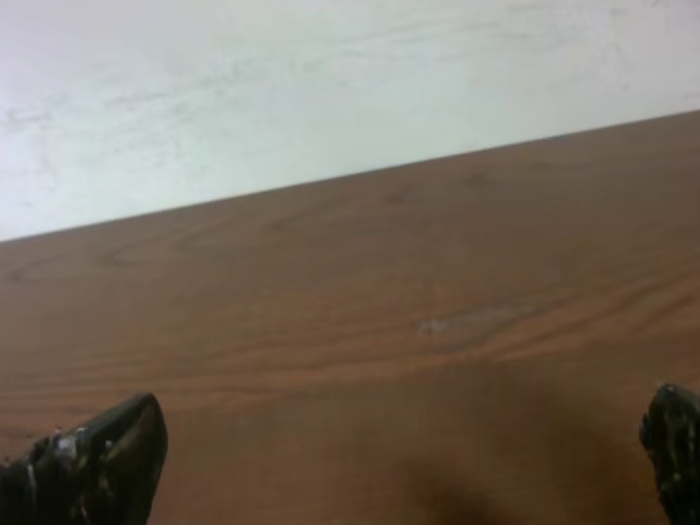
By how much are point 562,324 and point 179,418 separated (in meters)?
0.265

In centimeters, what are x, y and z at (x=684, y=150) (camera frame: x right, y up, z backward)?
(34.9, 11.7, -46.9)

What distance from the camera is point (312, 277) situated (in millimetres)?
433

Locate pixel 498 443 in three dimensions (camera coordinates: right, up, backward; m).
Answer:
(0.081, -0.099, -0.257)

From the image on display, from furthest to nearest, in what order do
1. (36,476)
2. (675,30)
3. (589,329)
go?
(675,30) > (589,329) > (36,476)

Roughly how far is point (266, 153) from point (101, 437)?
0.552m

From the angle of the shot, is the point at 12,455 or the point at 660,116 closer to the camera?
the point at 12,455

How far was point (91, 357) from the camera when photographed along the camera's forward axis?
41.0 cm

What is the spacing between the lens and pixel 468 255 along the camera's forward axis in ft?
1.335

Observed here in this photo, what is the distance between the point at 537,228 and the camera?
41.7 centimetres

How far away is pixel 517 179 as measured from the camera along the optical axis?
49.7cm

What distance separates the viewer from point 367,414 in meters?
0.296

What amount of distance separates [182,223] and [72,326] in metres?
0.176

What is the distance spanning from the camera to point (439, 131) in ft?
1.908

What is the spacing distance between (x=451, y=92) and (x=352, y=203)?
17.7cm

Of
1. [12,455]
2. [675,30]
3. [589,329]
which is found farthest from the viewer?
[675,30]

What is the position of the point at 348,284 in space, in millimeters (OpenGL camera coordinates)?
(0, -19, -412)

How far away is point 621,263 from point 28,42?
0.628 metres

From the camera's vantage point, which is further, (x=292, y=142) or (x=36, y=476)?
(x=292, y=142)

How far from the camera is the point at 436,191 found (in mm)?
516

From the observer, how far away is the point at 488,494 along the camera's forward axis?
0.236 m

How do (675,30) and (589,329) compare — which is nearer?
(589,329)

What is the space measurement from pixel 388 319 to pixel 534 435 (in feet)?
0.458
